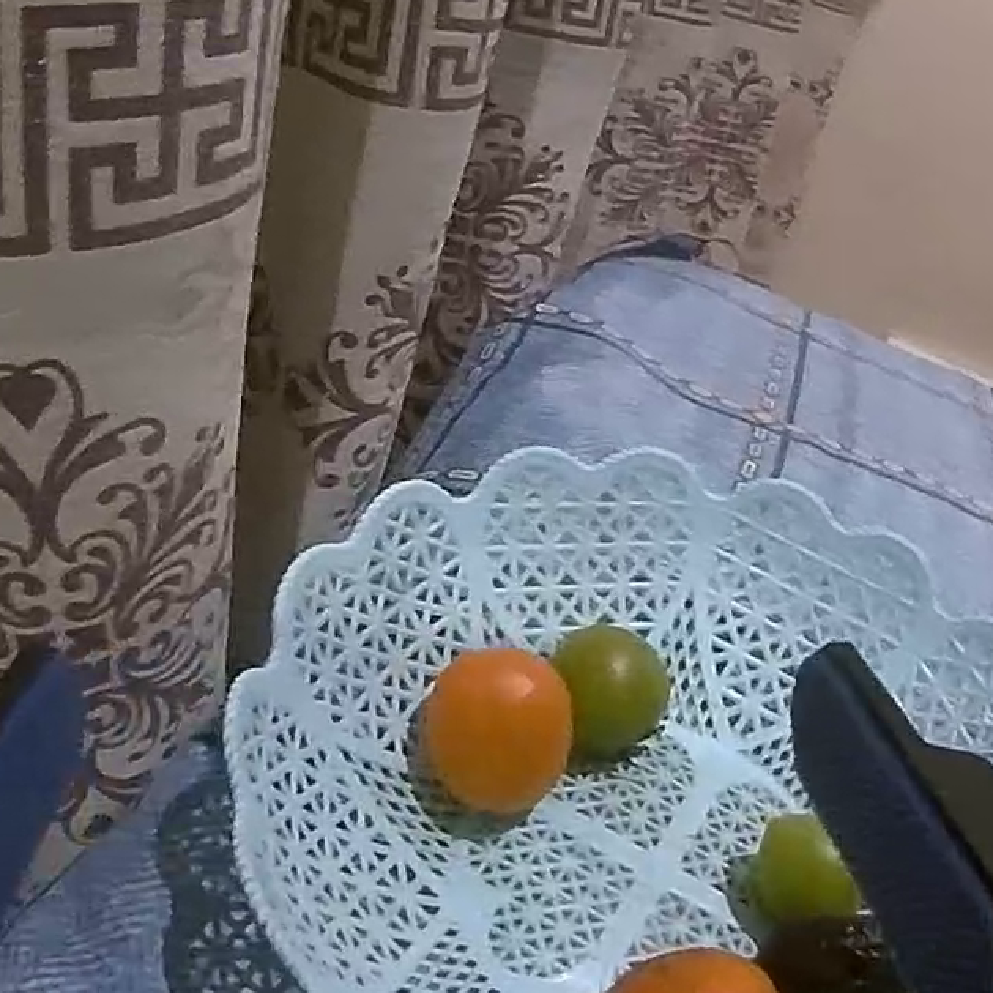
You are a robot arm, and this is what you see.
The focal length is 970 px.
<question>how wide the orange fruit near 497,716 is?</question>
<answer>3.7 cm, roughly.</answer>
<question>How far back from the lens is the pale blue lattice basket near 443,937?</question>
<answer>Looks like 19.9 cm.</answer>
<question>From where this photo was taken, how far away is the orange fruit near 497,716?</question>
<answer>Its depth is about 22.1 cm.</answer>
